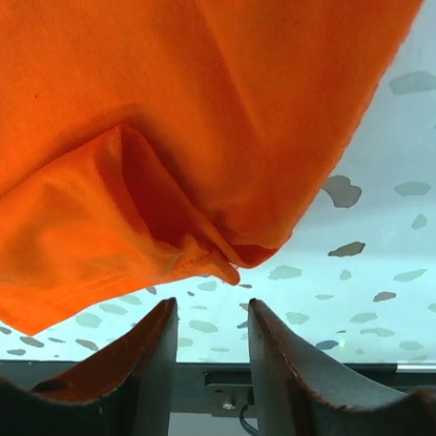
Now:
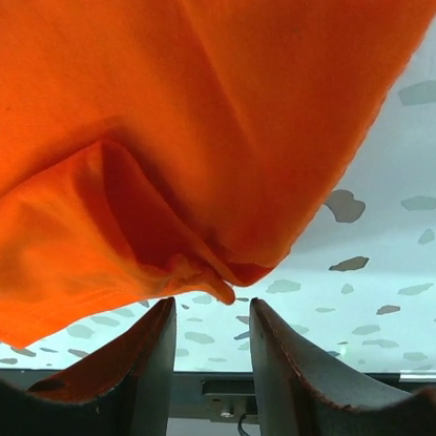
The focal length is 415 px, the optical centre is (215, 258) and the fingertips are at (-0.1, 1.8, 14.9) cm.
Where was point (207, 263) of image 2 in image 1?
[214, 245]
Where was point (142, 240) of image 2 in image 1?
[156, 219]
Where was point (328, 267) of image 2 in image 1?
[327, 252]
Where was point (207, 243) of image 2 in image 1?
[215, 225]
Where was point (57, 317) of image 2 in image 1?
[68, 304]
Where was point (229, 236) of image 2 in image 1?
[235, 219]
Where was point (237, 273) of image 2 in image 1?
[242, 255]
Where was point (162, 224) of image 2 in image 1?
[173, 206]
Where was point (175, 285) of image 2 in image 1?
[184, 266]
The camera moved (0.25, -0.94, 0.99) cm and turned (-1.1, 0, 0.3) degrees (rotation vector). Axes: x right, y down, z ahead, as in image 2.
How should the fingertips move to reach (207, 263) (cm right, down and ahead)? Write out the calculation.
In image 1: (214, 245)
Lens distortion: small
Without the rotation = (214, 245) rotated by (1.1, 0, -0.3) degrees = (214, 237)
Disparity in y = 237 − 263 = -26 px
Pixels from centre = 237 − 258 = -21 px
Depth = (focal length × move down − pixels from centre × move ahead) ÷ disparity = (415 × (-0.94) − (-21) × 0.99) ÷ (-26) = (-390.1 − (-20.79)) ÷ (-26) = -369.31 ÷ (-26) = 14.2 cm
Right of the camera = (x − centre x) × depth ÷ focal length = (207 − 215) × 14.2 ÷ 415 = -0.3 cm
Down from the camera = (y − centre y) × depth ÷ focal length = (263 − 258) × 14.2 ÷ 415 = 0.2 cm
Offset = (right, down, depth) − fingertips = (-0.3, 0.2, 14.2) − (-0.1, 1.8, 14.9) = (-0.2, -1.6, -0.7) cm
Between the fingers? maybe
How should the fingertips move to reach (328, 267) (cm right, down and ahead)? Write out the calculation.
In image 1: (327, 252)
Lens distortion: small
Without the rotation = (327, 252) rotated by (1.1, 0, -0.3) degrees = (327, 243)
Disparity in y = 243 − 267 = -24 px
Pixels from centre = 243 − 258 = -15 px
Depth = (focal length × move down − pixels from centre × move ahead) ÷ disparity = (415 × (-0.94) − (-15) × 0.99) ÷ (-24) = (-390.1 − (-14.85)) ÷ (-24) = -375.25 ÷ (-24) = 15.6 cm
Right of the camera = (x − centre x) × depth ÷ focal length = (328 − 215) × 15.6 ÷ 415 = 4.2 cm
Down from the camera = (y − centre y) × depth ÷ focal length = (267 − 258) × 15.6 ÷ 415 = 0.3 cm
Offset = (right, down, depth) − fingertips = (4.2, 0.3, 15.6) − (-0.1, 1.8, 14.9) = (4.3, -1.5, 0.7) cm
Between the fingers? no
